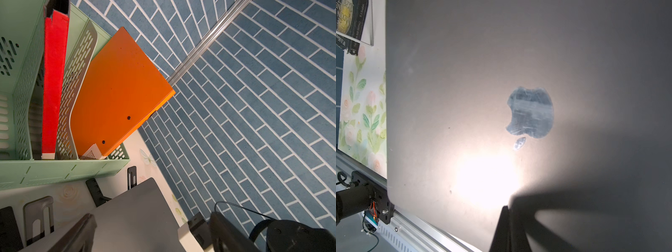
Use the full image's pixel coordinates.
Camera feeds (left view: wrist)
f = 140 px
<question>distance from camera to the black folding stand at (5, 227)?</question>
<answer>roughly 19.5 centimeters</answer>
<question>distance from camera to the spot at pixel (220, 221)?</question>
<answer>roughly 8.4 centimeters</answer>
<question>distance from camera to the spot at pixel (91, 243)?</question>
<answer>roughly 7.5 centimeters</answer>
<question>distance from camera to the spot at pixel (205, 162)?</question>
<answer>roughly 65.3 centimeters</answer>
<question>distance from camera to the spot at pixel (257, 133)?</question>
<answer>roughly 57.7 centimeters</answer>
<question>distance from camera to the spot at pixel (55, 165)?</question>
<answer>roughly 24.8 centimeters</answer>
